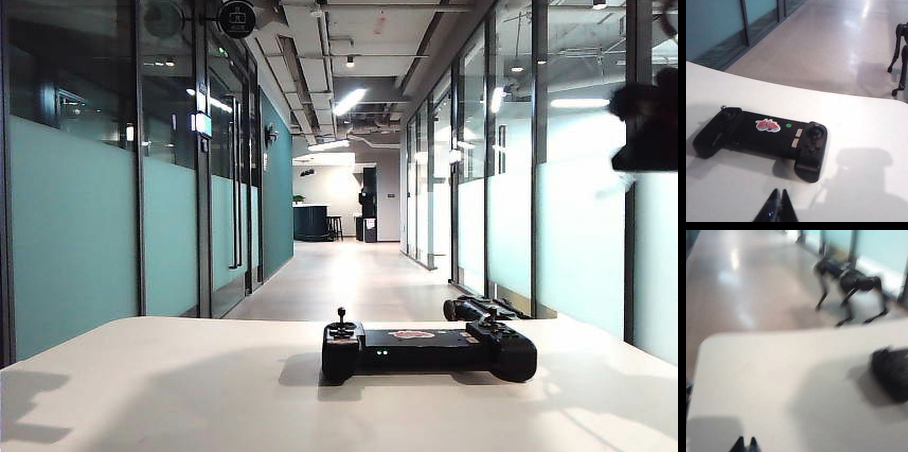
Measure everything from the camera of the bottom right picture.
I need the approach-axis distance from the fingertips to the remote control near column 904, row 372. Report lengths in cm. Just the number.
27.5
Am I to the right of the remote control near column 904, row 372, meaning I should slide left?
No
